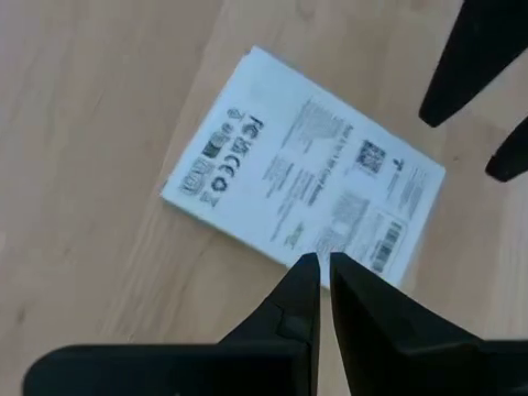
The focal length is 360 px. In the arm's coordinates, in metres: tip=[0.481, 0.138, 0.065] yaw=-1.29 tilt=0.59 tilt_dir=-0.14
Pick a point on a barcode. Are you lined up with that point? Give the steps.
Barcode: at (389, 241)
Going straight down, the gripper lands at: (276, 265)
Offset right in the picture: about 0.053 m
Offset up in the picture: about 0.012 m
Picture right, in the arm's axes = (cos(yaw), sin(yaw)) = (cos(-1.29), sin(-1.29)) = (0.277, -0.961)
Picture up, in the arm's axes = (-sin(yaw), cos(yaw)) = (0.961, 0.277)
Move = offset right * picture right + offset up * picture up = 0.053 * (0.277, -0.961) + 0.012 * (0.961, 0.277) = (0.026, -0.048) m
Target = tip + move = (0.481, 0.138) + (0.026, -0.048) = (0.507, 0.090) m
Length of the move = sqrt(0.026^2 + (-0.048)^2) = 0.055 m
Lined up (within 0.02 m)? 0.055 >= 0.02, so no
